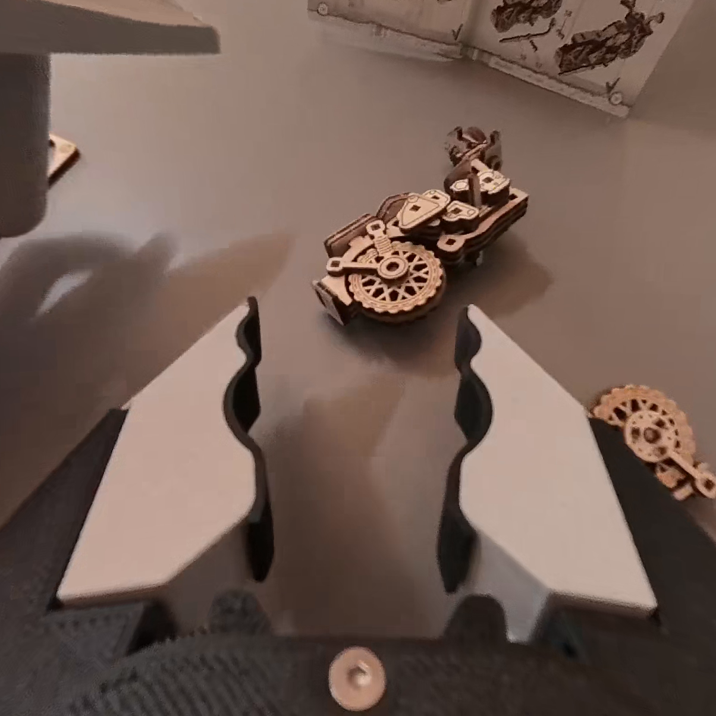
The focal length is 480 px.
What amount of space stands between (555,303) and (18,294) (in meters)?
0.212

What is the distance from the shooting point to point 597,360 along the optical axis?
181 mm

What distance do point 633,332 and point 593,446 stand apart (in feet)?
0.407

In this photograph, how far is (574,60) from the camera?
22.7cm

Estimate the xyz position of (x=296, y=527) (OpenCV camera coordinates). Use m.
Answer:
(-0.020, 0.055, 0.156)

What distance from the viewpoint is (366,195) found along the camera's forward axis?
0.694 feet

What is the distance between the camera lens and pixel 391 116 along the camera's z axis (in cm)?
23.2

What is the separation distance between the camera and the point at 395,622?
0.146m

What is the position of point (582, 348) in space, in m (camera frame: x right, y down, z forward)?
(0.086, -0.004, 0.183)

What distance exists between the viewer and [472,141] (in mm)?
201

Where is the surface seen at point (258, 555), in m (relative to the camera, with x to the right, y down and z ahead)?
(-0.016, 0.032, 0.078)

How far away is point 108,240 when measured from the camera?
0.656 ft

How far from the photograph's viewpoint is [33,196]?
0.120 meters

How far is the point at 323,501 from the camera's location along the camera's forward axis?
159 millimetres
